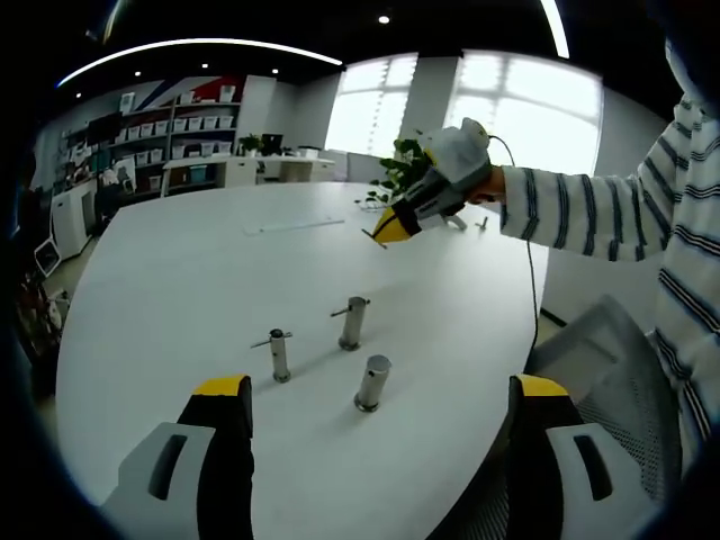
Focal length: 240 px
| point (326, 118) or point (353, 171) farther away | point (326, 118) |
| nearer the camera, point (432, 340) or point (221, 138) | point (432, 340) |
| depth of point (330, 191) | 1.05 meters |
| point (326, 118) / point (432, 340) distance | 4.73 meters |
